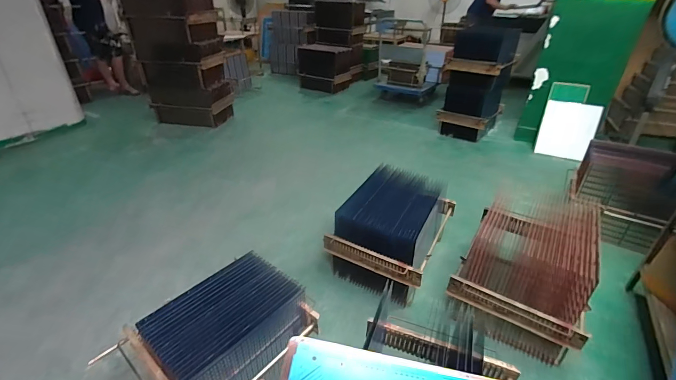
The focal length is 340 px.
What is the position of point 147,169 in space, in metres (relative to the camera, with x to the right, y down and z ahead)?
(-1.207, -0.130, 2.126)

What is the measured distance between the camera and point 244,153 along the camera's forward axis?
2521 millimetres

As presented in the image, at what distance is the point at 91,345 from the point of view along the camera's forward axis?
1117 millimetres

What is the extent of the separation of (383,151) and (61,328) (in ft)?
6.443

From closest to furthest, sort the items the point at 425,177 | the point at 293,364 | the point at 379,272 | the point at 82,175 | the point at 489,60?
1. the point at 293,364
2. the point at 379,272
3. the point at 425,177
4. the point at 82,175
5. the point at 489,60

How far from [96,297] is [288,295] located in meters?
0.895

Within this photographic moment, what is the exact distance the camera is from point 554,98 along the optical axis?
2.258m

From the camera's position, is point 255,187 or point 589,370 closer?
point 589,370

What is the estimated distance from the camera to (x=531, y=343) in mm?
1072

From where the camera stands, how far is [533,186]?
185.9 centimetres

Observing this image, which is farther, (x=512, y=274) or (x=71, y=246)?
(x=71, y=246)

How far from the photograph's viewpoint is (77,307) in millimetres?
1267

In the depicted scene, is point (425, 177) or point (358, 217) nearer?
point (358, 217)

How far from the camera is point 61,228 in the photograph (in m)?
1.603

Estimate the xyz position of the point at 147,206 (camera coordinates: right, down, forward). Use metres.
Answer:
(-1.021, 0.090, 1.803)

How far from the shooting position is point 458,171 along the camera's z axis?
2.154 metres

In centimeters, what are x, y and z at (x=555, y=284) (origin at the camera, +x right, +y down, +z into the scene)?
(62.5, 27.2, 96.3)

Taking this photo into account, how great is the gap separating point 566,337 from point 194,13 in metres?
2.666

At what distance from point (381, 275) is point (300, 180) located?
1146 mm

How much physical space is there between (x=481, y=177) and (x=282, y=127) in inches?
61.87

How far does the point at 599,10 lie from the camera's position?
1.933 meters

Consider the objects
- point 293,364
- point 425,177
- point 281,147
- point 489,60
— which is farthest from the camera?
point 281,147

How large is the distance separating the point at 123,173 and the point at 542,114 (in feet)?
9.035
